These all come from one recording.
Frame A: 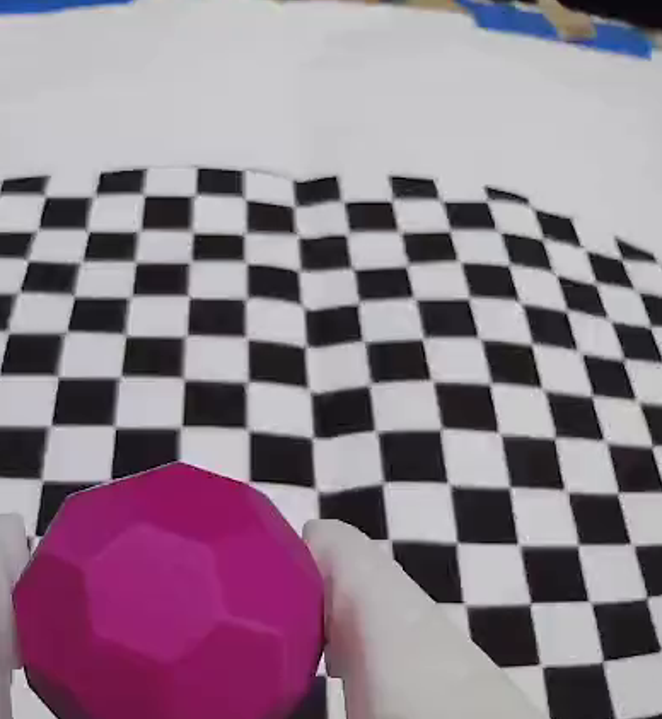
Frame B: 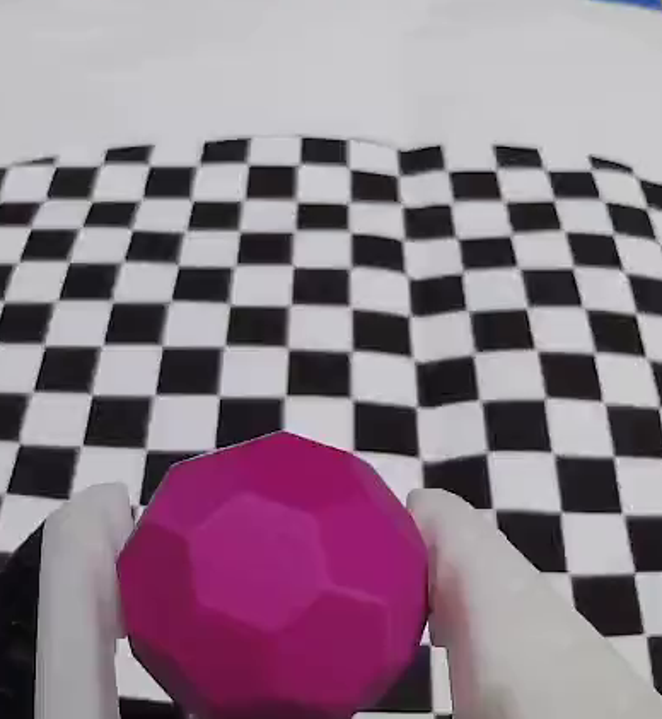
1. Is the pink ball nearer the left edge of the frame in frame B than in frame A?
no
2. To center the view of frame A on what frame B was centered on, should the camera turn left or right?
left
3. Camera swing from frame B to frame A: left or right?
right
